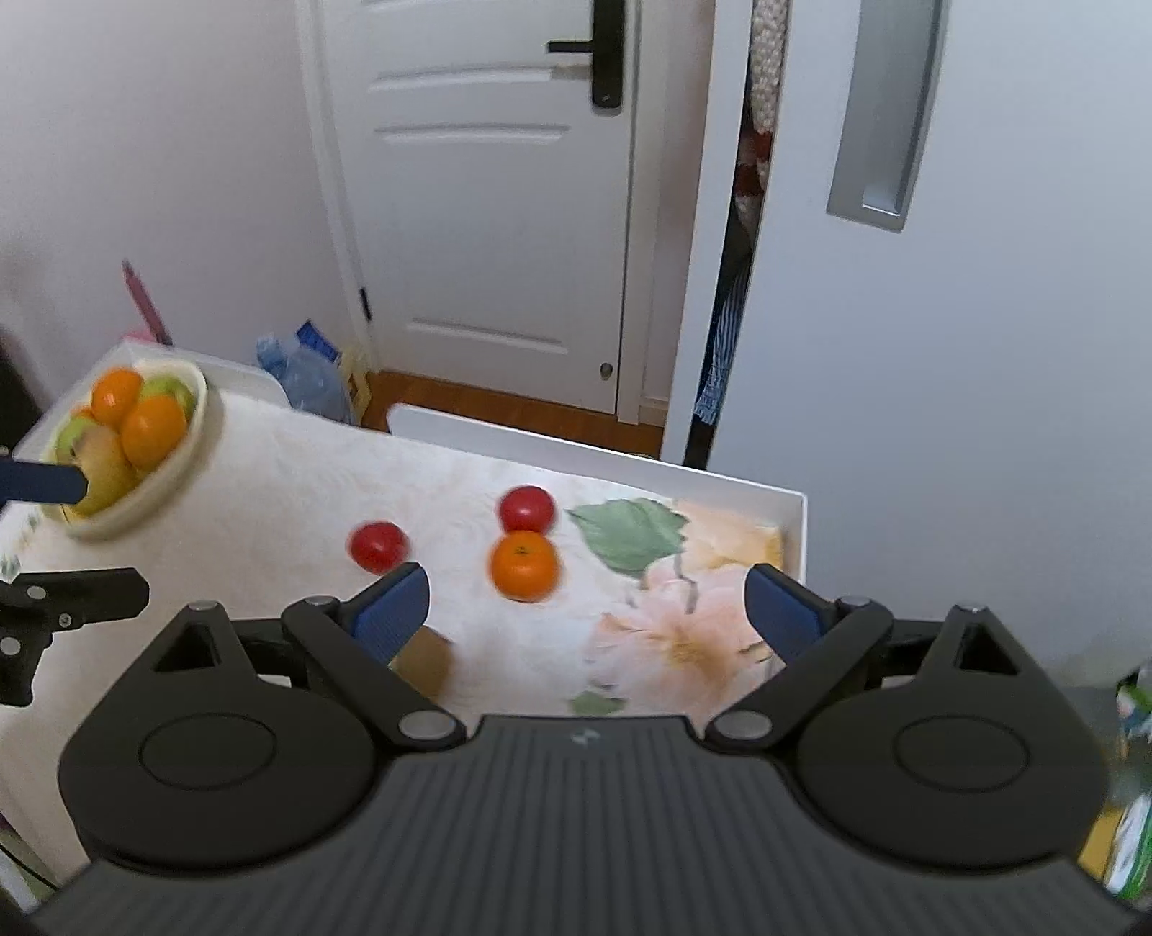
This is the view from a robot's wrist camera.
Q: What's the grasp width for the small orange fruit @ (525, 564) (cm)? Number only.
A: 3.7
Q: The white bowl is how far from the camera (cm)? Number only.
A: 29.3
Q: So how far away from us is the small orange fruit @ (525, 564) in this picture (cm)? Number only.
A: 27.2
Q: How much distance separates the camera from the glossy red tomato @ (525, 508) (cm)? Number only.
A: 30.1
